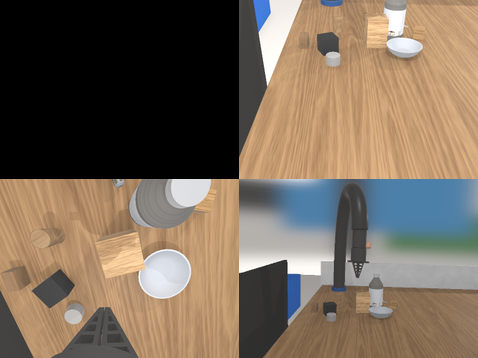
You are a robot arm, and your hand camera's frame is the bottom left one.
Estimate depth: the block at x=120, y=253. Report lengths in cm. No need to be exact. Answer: About 20 cm.
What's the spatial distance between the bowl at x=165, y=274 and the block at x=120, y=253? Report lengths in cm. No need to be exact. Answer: About 14 cm.
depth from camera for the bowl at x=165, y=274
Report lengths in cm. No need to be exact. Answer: About 29 cm.
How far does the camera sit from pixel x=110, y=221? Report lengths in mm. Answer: About 262 mm.
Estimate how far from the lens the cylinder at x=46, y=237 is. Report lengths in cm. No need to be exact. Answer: About 20 cm.
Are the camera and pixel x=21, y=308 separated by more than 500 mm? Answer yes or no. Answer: No.
